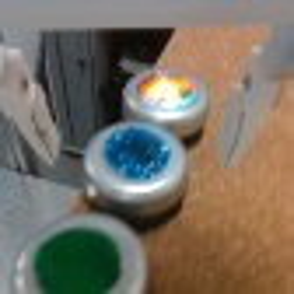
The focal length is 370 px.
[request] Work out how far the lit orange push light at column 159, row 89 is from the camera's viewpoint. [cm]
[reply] 28.3
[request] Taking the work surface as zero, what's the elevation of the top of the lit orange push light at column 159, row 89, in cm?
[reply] 4.1
